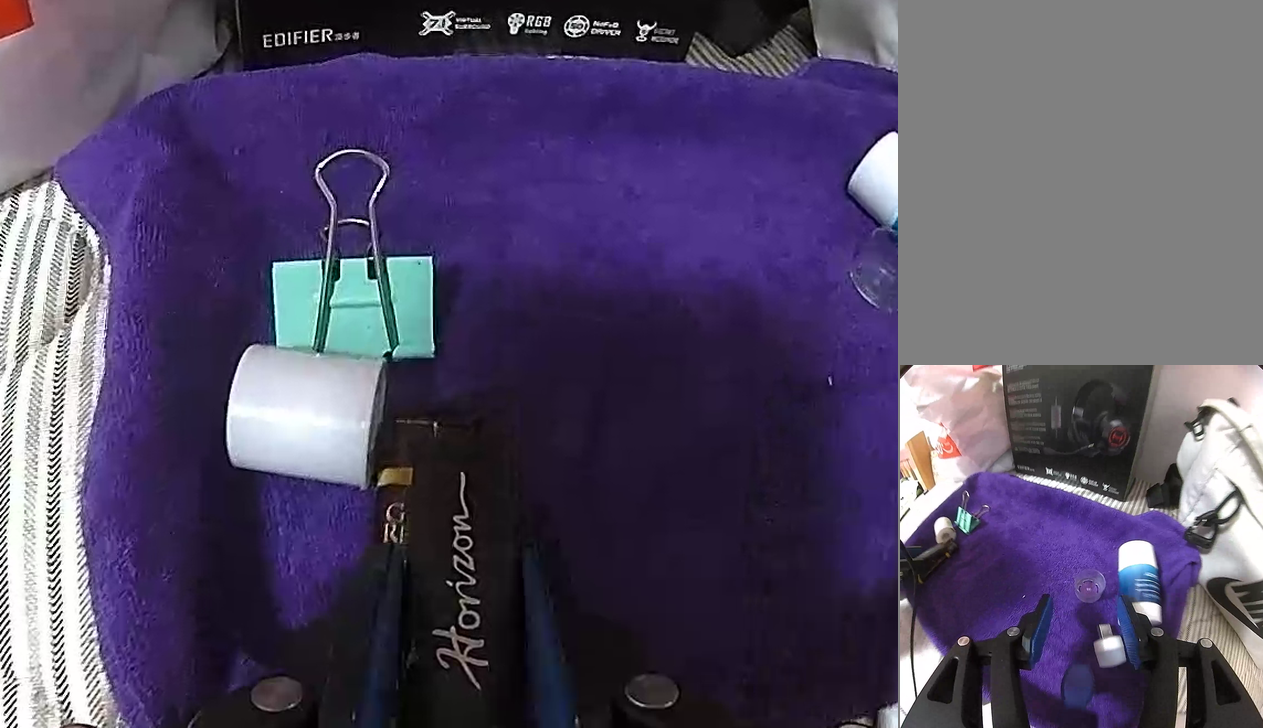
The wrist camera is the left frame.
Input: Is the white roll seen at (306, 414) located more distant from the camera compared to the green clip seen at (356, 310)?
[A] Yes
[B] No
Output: B
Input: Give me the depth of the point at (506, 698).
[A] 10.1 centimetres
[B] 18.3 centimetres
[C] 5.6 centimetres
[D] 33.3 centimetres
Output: A
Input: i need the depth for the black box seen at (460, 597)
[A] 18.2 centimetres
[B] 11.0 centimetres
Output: B
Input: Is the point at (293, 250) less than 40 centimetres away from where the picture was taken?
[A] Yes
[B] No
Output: A
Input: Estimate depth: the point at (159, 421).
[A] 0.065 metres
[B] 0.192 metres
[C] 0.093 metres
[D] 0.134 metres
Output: D
